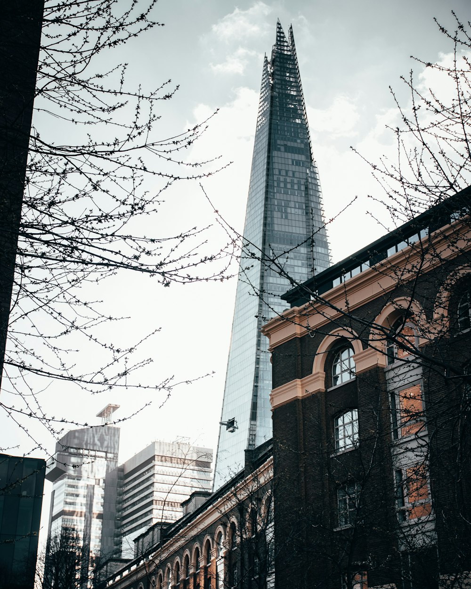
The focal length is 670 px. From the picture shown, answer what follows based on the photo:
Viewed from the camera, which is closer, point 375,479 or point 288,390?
point 375,479

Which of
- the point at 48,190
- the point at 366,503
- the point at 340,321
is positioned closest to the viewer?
the point at 48,190

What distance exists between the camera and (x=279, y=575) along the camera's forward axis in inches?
957

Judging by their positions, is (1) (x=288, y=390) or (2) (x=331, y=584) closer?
(2) (x=331, y=584)

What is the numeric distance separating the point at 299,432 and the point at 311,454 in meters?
2.85

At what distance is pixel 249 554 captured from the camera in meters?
22.6

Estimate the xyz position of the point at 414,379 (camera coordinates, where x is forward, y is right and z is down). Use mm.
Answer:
(21828, 5821, 2753)

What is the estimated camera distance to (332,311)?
24.7 m

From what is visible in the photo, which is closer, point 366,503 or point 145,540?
point 366,503

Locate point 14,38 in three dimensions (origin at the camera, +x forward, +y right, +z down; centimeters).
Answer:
(841, -277, -320)

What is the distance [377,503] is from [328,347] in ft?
21.6

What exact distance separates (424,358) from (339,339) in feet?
57.6

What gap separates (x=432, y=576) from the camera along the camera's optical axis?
1586 cm

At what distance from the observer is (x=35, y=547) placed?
4503cm

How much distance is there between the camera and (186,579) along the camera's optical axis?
125ft

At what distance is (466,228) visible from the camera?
1959cm

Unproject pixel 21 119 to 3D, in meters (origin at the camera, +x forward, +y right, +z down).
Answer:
(7.41, -2.36, -1.93)

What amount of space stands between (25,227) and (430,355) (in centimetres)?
1624

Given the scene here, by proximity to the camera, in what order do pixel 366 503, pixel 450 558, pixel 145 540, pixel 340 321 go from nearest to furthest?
pixel 450 558 → pixel 366 503 → pixel 340 321 → pixel 145 540

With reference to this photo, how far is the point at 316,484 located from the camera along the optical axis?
24047mm

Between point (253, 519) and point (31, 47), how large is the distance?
18.9 m

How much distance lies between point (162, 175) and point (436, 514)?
1358 centimetres

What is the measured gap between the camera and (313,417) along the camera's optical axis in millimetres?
24891
